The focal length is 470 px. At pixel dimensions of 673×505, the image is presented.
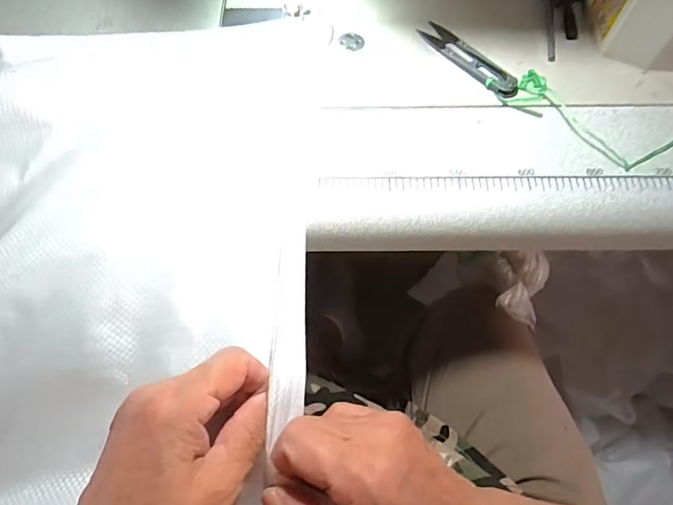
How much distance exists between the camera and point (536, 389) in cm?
42.7

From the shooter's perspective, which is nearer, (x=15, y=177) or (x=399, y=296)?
(x=15, y=177)

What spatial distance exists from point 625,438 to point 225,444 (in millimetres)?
595

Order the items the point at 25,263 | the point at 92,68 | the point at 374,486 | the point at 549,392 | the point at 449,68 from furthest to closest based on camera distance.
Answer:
the point at 549,392
the point at 449,68
the point at 92,68
the point at 25,263
the point at 374,486

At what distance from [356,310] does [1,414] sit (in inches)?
25.72

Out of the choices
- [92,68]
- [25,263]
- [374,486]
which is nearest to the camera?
[374,486]

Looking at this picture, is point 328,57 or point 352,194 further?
point 328,57

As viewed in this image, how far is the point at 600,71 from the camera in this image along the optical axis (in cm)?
38.4

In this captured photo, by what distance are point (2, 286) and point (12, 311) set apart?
1.5cm

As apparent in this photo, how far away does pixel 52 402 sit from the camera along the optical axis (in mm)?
260

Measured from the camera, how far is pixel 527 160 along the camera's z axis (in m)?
0.341

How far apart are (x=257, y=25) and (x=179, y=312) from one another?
26.4 centimetres

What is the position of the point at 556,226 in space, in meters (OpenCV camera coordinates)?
(0.155, -0.018, 0.331)

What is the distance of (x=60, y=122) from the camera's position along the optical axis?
296 millimetres

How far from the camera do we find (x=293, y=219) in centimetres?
31.4

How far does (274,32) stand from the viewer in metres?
0.397

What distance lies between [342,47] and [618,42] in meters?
0.220

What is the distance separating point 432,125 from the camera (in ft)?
1.173

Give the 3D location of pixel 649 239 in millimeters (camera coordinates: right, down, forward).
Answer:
(221, -9, 331)

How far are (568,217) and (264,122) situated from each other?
23.1 cm

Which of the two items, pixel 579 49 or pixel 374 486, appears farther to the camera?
pixel 579 49

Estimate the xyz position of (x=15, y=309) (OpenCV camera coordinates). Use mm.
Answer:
(-177, 31, 259)

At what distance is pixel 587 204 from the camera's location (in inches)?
12.86
